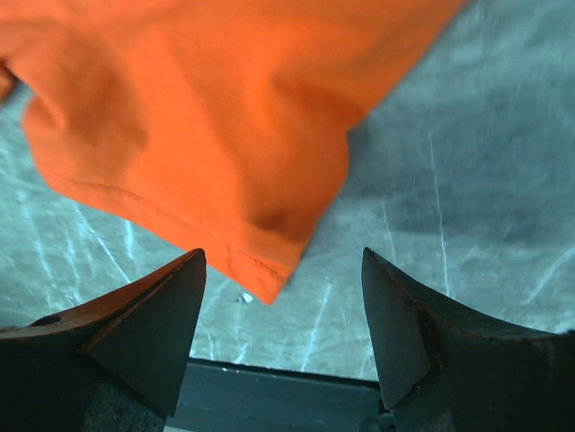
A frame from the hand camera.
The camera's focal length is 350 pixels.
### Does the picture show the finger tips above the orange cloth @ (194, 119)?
no

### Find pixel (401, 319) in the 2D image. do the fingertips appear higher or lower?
higher

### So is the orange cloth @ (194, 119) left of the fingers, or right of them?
left

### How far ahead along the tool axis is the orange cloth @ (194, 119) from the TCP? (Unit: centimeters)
approx. 4.7 cm

